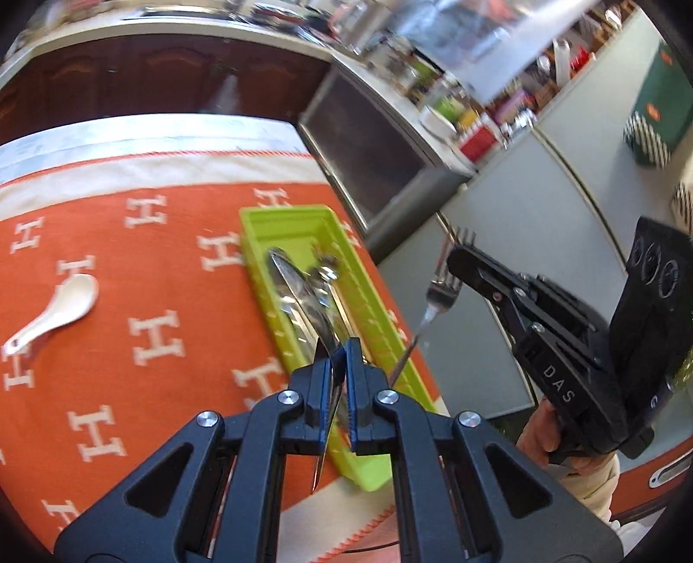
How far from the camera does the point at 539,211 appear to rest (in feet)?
1.428

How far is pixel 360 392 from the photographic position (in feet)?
0.250

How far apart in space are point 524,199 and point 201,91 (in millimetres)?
984

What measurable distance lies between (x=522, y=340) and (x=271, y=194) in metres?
0.343

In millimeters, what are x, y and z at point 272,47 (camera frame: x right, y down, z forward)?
(-222, -742, 627)

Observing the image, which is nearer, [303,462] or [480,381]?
[303,462]

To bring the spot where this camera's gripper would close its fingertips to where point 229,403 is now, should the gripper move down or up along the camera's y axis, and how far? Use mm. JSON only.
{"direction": "down", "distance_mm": 80}

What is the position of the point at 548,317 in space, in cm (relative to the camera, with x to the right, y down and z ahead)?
(10.8, 2.3, 10.5)

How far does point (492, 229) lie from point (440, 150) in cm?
24.0

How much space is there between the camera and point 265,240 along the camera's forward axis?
306 millimetres

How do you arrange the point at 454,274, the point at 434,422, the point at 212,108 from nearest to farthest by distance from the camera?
the point at 434,422
the point at 454,274
the point at 212,108

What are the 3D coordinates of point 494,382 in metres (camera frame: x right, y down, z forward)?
(0.388, 0.274, 0.543)

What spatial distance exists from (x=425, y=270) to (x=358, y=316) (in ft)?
1.413

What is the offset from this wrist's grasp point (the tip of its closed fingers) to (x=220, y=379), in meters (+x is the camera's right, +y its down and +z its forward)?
(-0.105, 0.060, 0.076)

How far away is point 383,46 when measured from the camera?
742 millimetres

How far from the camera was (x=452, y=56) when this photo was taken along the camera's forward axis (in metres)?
0.724

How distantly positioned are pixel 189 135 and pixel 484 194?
0.606m

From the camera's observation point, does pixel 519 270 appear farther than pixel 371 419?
Yes

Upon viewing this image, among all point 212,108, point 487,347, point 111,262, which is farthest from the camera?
point 212,108

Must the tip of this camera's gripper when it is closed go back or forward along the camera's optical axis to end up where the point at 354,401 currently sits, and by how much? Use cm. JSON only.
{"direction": "back", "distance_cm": 5.7}

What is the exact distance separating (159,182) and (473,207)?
618 millimetres

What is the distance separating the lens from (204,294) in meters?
0.238

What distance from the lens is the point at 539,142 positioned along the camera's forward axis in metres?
0.395

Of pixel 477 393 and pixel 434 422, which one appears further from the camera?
pixel 477 393

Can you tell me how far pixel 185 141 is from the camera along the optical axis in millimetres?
324

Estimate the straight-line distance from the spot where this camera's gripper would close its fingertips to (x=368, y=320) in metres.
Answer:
0.175

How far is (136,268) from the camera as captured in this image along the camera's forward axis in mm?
209
